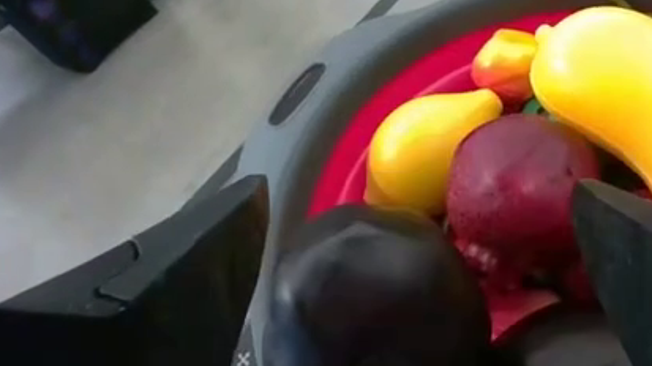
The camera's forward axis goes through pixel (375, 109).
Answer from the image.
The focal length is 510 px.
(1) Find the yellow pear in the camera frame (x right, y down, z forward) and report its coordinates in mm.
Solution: (15, 12, 182)
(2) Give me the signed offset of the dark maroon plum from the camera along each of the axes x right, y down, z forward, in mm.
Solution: (0, 40, 110)
